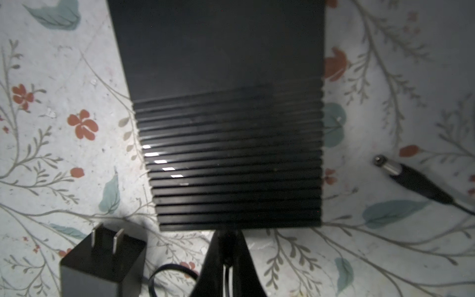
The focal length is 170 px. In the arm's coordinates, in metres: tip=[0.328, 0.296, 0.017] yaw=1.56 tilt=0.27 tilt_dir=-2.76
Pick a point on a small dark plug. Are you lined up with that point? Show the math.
Small dark plug: pixel (101, 269)
Where the gripper would land: (228, 232)
Offset right in the picture: about -0.065 m
Offset up in the picture: about -0.010 m
Picture right, in the arm's axes = (cos(yaw), sin(yaw)) = (cos(1.56), sin(1.56)) = (0.011, 1.000)
Picture up, in the arm's axes = (-sin(yaw), cos(yaw)) = (-1.000, 0.011)
Move = offset right * picture right + offset up * picture up = -0.065 * (0.011, 1.000) + (-0.010) * (-1.000, 0.011) = (0.009, -0.065) m
Target = tip + move = (0.328, 0.296) + (0.009, -0.065) = (0.337, 0.231) m
Distance to move = sqrt(0.009^2 + (-0.065)^2) = 0.066 m
Lined up (within 0.02 m)? 0.066 >= 0.02, so no
